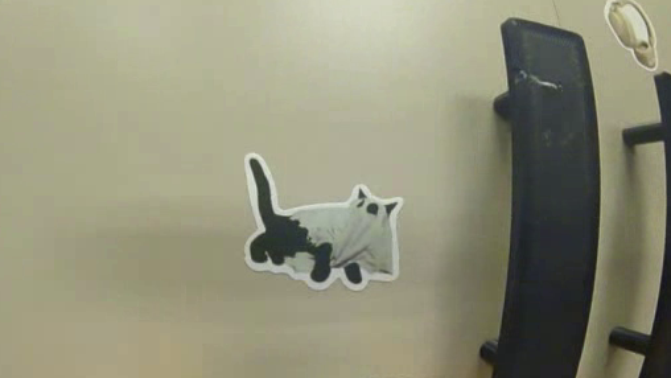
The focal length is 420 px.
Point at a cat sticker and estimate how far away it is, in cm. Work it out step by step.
Pixel: (318, 242)
Opposite edges: (252, 212), (398, 254)
Apparent size = √((398 − 252)² + (254 − 212)²) = 152 px
Actual size ≈ 5.6 cm
Distance = focal length × actual size / apparent size = 420 × 5.6 / 152 = 15.5 cm
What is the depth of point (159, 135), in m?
0.15
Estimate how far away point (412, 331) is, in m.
0.15
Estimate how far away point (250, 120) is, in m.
0.15
